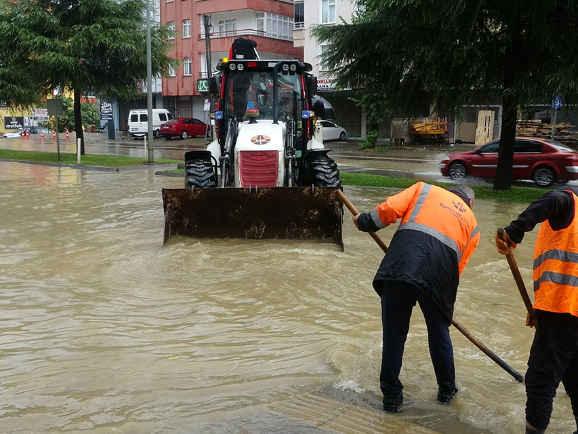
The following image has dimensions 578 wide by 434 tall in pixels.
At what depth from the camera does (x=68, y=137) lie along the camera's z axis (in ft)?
155

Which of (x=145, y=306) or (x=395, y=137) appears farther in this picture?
(x=395, y=137)

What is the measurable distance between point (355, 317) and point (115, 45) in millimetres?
20855

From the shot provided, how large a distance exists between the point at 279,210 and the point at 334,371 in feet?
13.9

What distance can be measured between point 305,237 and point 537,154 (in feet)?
37.8

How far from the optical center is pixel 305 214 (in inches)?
365

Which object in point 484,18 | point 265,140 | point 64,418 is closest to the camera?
point 64,418

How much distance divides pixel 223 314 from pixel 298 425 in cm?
273

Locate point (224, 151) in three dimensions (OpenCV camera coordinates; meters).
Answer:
(-1.05, -1.08, 11.11)

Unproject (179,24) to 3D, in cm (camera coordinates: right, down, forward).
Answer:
(-790, -1391, 4904)

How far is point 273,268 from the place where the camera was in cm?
829

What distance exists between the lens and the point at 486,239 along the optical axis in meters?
10.7

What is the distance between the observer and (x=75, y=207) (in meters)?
14.4

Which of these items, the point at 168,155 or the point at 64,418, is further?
the point at 168,155

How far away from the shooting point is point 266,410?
4511 mm

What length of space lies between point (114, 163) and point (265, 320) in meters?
19.4

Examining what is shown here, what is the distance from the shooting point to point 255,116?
10.6 meters

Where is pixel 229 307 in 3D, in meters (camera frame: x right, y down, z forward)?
(-0.62, 0.95, 7.04)

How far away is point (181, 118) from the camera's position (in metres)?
46.3

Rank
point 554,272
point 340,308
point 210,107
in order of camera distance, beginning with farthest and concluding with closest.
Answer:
point 210,107 > point 340,308 > point 554,272

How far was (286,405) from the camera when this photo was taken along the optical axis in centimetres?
454

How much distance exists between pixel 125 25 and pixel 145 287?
20.4 meters

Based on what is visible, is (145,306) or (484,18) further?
(484,18)
